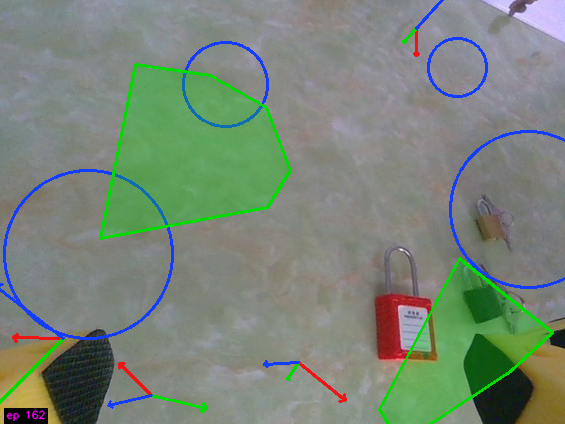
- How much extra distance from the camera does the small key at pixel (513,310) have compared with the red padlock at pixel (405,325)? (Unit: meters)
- About 0.075 m further away.
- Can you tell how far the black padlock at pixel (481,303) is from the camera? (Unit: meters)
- The black padlock at pixel (481,303) sits about 0.309 m away.
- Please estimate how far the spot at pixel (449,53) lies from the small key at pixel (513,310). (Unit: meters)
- It's about 0.318 m.
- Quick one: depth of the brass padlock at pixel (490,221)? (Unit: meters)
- It's roughly 0.358 m from the lens.
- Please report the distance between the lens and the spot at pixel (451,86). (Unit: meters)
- About 0.435 m.
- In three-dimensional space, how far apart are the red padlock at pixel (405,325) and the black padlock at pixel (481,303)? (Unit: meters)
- Roughly 0.095 m.
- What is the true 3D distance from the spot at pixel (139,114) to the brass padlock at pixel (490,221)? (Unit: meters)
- Around 0.329 m.
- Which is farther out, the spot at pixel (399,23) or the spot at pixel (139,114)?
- Farther: the spot at pixel (399,23)
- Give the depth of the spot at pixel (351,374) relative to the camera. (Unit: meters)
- It's about 0.251 m away.
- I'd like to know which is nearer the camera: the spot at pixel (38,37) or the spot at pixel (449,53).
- The spot at pixel (38,37) is in front.
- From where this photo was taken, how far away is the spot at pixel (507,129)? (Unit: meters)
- 0.452 m or so.
